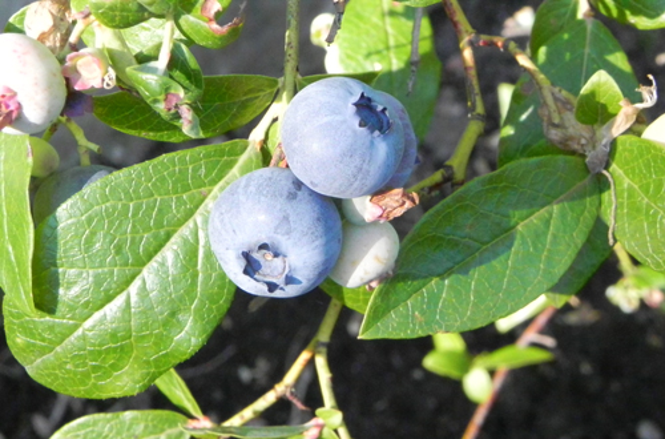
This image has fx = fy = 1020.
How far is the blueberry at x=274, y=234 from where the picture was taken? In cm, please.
The blueberry at x=274, y=234 lies at roughly 10.6 cm from the camera.
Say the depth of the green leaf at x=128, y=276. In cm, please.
Seen from the camera, the green leaf at x=128, y=276 lies at a depth of 12.3 cm.
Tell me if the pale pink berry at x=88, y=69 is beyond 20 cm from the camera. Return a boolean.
False
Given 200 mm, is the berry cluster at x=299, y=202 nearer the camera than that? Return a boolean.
True
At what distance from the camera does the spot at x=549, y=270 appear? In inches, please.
The depth of the spot at x=549, y=270 is 5.1 in.
